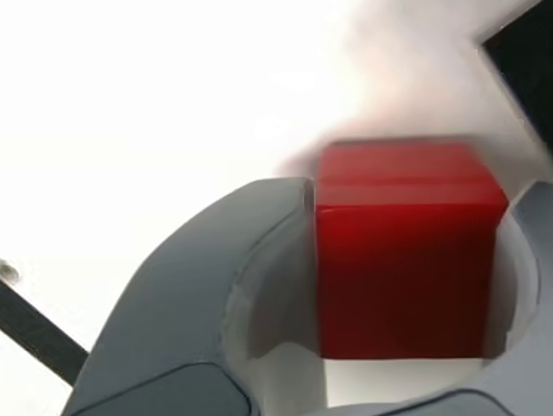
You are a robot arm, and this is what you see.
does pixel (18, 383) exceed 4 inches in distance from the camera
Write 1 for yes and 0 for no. 1
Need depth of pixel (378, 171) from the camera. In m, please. Around 0.126 metres.
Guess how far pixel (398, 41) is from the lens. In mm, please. Around 149 millimetres.
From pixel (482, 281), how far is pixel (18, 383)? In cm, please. Around 19.3 centimetres, point to point.
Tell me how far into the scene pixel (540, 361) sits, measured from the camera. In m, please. 0.063 metres from the camera.
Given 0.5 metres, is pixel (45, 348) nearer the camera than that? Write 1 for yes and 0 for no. 1
